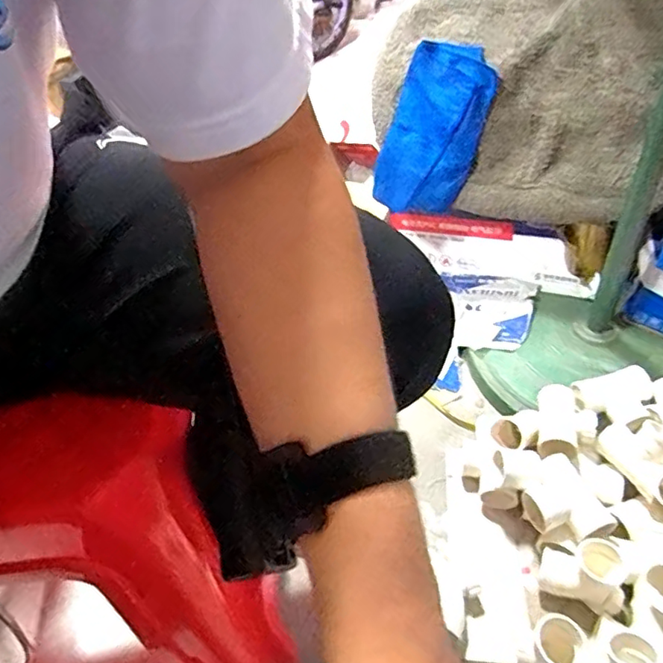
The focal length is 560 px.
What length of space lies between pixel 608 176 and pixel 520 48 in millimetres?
267

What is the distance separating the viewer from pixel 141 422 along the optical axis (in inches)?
16.63

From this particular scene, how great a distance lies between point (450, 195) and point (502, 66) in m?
0.238

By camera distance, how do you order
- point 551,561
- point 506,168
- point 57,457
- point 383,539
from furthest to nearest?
1. point 506,168
2. point 551,561
3. point 57,457
4. point 383,539

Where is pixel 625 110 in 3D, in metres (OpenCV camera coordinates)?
(0.462, -0.349, 0.855)

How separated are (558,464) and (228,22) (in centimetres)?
74.7

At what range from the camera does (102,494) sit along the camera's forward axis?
411 mm

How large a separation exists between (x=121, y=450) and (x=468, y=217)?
0.850 metres

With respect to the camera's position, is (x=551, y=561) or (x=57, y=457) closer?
(x=57, y=457)

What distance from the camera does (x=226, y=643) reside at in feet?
2.024

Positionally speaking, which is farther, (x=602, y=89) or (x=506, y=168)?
(x=506, y=168)

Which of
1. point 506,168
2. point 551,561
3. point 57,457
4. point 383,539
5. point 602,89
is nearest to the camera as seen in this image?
point 383,539

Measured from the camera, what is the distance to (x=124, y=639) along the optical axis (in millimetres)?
806

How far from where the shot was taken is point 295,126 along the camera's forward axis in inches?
10.23

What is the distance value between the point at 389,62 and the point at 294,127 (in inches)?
32.86

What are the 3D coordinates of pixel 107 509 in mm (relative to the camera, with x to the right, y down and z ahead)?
(-165, 129, 422)

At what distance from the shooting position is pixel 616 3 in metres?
0.830

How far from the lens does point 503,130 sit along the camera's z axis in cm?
93.1

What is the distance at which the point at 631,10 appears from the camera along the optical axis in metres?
0.821

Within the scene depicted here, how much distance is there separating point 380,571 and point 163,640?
40.8 centimetres

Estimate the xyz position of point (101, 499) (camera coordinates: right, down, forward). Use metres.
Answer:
(-0.166, 0.119, 0.413)

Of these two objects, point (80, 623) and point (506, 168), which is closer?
point (80, 623)

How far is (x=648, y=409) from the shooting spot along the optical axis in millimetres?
855
